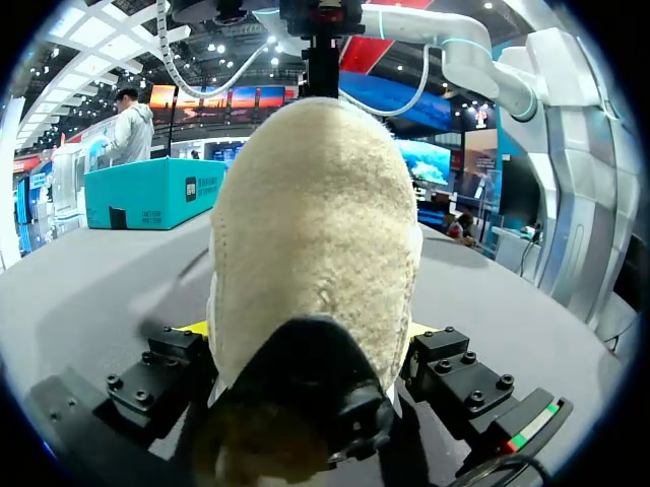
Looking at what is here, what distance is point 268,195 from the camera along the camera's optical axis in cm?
5.8

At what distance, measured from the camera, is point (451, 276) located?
0.239 metres

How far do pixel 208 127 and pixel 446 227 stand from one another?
5.675 m

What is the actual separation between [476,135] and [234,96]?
5539 millimetres

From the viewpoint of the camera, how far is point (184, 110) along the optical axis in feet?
12.911

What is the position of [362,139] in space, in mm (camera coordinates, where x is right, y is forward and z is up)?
(14, 62, 33)

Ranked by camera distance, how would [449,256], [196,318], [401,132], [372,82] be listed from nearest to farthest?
[196,318] → [449,256] → [372,82] → [401,132]

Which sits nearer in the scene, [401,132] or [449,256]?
[449,256]

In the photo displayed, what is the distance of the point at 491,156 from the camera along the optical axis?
2.552m

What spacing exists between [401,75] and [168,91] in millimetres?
5787

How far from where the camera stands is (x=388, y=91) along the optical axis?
2071 mm

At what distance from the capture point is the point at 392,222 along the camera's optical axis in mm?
63

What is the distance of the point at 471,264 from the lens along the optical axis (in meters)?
0.282

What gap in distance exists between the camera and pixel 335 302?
0.055 m

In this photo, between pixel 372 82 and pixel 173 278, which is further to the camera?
pixel 372 82

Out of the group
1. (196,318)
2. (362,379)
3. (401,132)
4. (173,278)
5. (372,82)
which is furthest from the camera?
(401,132)

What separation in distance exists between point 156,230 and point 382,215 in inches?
16.96

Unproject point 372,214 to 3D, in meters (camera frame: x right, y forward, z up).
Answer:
(0.016, 0.061, 0.008)

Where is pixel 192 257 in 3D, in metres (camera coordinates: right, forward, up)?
(-0.163, 0.245, -0.018)

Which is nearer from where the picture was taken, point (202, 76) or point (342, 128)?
point (342, 128)

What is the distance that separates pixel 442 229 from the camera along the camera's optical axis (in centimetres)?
298.1

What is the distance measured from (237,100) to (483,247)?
5.839 m

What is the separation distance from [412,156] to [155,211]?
106.31 inches
